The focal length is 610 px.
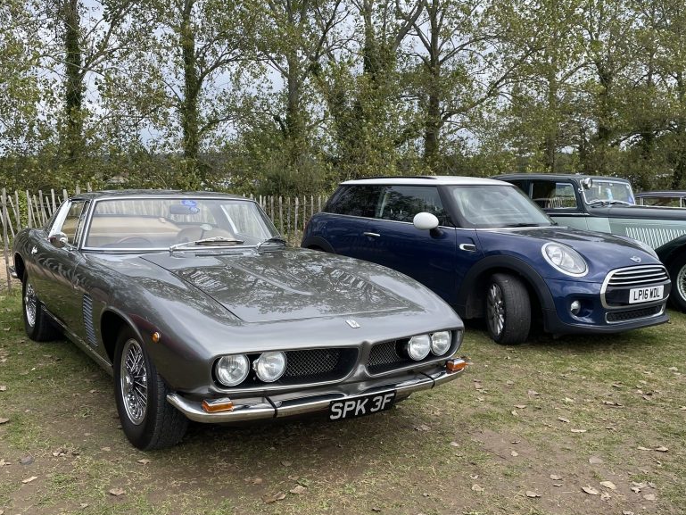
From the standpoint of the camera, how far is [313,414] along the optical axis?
10.2 ft

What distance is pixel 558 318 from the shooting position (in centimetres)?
587

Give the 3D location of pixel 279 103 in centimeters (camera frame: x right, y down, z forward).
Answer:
(-194, -467, 1847)

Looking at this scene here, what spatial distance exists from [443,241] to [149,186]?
11.5 m

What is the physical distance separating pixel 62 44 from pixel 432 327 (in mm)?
15930

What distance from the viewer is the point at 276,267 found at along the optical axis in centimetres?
416

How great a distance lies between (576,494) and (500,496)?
421mm

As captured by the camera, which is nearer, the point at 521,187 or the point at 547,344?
the point at 547,344

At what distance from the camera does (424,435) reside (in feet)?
13.1

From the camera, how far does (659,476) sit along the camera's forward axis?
354 cm

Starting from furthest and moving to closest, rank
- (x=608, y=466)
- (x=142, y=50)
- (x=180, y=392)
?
1. (x=142, y=50)
2. (x=608, y=466)
3. (x=180, y=392)

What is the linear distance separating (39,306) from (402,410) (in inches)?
143

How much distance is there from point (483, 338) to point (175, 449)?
387 cm

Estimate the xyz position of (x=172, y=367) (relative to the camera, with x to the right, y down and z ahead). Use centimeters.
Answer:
(-87, 56, 301)

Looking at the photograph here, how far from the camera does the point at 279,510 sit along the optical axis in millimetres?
2999

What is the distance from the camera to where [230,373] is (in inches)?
117

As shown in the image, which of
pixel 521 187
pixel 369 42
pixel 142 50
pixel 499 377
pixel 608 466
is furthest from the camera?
pixel 369 42

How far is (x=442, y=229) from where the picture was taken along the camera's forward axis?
22.1 ft

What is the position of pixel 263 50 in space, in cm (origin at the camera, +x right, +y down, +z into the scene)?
(-221, -571, 1685)

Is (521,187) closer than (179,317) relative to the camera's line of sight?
No

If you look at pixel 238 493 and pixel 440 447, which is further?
pixel 440 447

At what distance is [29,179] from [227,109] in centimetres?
595

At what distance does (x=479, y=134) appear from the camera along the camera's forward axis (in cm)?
1967
